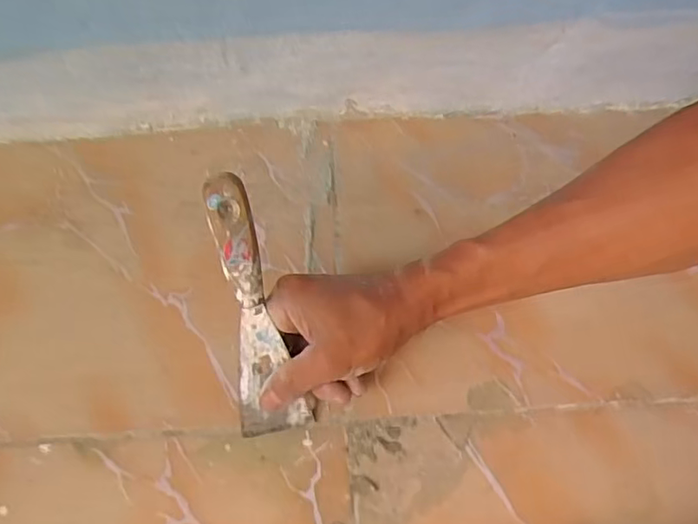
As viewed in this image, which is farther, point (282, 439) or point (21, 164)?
point (21, 164)

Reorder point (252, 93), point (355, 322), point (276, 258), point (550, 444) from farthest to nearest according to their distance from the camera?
point (252, 93) > point (276, 258) > point (550, 444) > point (355, 322)

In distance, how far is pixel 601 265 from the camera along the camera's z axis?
1.107 feet

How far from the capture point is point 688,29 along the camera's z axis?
479mm

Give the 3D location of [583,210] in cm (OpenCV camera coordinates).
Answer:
(13.3, -2.9, 33.1)

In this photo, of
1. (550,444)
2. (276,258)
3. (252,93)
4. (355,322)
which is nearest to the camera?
(355,322)

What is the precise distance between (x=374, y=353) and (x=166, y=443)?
0.524 ft

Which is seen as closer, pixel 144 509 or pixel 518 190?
pixel 144 509

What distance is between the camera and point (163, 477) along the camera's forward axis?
15.11 inches

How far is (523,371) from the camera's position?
41.7cm

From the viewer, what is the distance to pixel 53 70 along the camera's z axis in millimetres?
474

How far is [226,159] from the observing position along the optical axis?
20.33 inches

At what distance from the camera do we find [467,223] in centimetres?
48.5

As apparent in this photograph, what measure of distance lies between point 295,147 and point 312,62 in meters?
0.077

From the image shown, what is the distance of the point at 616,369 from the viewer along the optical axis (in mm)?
415

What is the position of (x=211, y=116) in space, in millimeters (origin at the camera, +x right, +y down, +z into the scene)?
(-126, -132, 534)

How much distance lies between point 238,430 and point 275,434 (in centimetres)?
2.6

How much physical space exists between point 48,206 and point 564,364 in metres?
0.435

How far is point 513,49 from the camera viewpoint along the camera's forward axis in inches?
19.31

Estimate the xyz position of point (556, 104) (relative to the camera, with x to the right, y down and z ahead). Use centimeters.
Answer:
(19.2, -14.6, 54.3)

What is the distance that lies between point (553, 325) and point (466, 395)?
0.275 ft

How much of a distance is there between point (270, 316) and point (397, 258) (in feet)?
0.437
